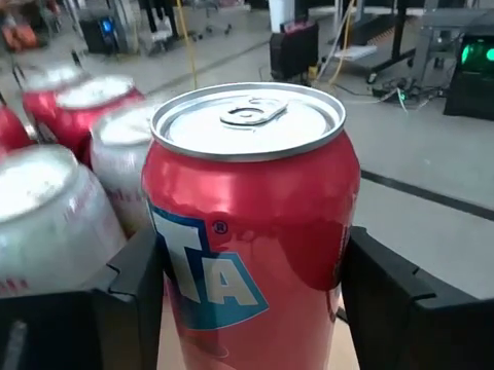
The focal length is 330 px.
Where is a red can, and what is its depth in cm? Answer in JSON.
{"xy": [251, 173], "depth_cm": 7.2}
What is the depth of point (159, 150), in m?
0.082
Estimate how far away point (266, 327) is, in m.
0.087
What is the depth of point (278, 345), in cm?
9.1
